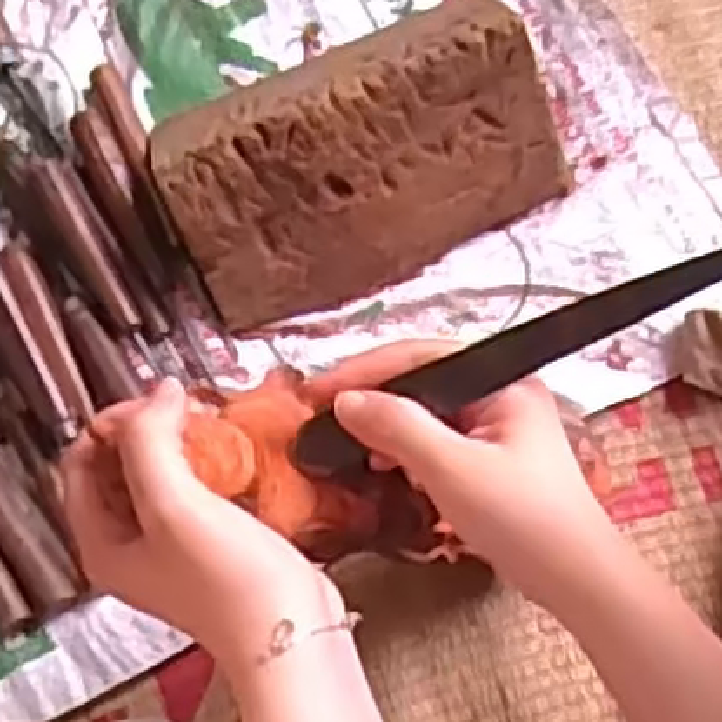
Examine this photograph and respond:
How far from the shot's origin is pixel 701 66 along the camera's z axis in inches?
27.11

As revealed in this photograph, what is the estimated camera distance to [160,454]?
0.41m

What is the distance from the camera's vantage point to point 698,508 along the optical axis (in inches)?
24.91

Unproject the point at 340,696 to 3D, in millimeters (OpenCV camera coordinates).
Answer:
(-7, 113, 406)

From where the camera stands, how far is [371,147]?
64.8cm

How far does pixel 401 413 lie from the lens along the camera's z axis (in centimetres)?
43.5

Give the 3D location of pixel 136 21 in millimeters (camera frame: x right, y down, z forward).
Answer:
(-127, -195, 728)

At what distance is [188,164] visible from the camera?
63.9cm

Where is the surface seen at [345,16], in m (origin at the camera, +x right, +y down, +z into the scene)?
(-0.007, -0.199, 0.718)

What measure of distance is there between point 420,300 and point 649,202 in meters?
0.14

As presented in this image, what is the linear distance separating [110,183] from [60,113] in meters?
0.06

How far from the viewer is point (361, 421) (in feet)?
1.45

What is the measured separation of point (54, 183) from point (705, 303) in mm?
363

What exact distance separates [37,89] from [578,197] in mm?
315

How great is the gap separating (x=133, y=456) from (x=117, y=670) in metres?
0.28

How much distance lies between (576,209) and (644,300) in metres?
0.26

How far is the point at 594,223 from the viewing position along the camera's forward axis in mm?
663

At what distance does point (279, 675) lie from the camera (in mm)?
400
